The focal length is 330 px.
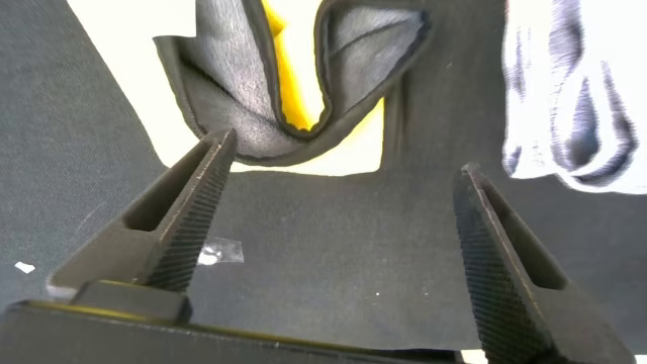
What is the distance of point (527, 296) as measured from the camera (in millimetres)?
73

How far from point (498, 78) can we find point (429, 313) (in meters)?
0.220

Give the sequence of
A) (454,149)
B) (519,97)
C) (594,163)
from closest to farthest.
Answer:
(594,163), (519,97), (454,149)

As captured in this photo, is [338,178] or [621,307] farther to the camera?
[621,307]

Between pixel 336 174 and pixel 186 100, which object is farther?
pixel 336 174

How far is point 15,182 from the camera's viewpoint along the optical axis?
0.253 meters

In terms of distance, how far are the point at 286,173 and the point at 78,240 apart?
0.193 meters

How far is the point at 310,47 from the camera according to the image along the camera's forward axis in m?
0.196

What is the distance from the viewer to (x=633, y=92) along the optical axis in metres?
0.148

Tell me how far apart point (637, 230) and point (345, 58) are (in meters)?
0.277

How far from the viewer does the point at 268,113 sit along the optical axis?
210 mm

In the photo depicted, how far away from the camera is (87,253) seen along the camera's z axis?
0.070 m

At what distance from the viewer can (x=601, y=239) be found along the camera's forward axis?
269 millimetres

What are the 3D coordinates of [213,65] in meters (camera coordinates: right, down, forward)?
(-0.063, -0.070, 0.198)

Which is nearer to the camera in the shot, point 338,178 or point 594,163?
point 594,163

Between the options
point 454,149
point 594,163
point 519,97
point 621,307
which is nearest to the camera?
point 594,163

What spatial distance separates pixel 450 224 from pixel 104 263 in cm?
25.1

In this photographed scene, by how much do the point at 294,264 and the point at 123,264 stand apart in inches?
8.94

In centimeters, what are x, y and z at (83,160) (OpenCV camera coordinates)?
(-17.6, -1.5, 24.4)

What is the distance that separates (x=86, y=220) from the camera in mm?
269

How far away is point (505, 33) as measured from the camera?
200 millimetres

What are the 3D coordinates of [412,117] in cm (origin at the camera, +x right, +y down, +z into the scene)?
(6.6, -4.3, 22.5)

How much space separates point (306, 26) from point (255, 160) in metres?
0.088
